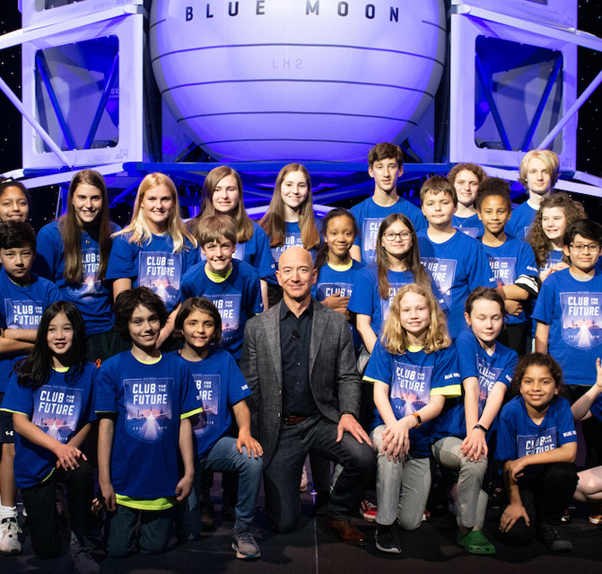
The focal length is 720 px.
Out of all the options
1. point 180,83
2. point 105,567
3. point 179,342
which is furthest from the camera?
point 180,83

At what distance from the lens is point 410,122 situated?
5680 mm

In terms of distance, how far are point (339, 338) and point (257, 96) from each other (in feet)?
8.66

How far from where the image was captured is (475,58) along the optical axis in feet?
18.4

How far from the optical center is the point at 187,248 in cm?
342

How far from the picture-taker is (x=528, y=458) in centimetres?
294

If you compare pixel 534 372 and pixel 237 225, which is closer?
pixel 534 372

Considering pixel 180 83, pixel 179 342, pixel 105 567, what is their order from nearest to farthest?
pixel 105 567
pixel 179 342
pixel 180 83

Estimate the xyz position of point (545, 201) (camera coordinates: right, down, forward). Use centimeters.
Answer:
(125, -44, 368)

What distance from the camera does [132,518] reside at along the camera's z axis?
110 inches

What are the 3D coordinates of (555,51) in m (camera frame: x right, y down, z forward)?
(2.17, -2.00, 6.11)

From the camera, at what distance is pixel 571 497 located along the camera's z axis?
9.79 feet

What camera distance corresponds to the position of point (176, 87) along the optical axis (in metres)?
5.51

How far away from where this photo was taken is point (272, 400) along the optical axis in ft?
10.2

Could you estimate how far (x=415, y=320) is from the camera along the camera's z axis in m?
2.97

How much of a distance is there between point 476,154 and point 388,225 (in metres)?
2.61

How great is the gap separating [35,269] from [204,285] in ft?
2.67

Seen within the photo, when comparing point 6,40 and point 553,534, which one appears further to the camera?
point 6,40

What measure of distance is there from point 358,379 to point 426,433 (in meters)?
0.37

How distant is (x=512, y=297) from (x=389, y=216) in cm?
77

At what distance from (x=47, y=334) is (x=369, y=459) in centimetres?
137

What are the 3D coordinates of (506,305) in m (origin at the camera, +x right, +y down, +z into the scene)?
(1.00, 0.09, 3.51)

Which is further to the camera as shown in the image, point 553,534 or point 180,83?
point 180,83
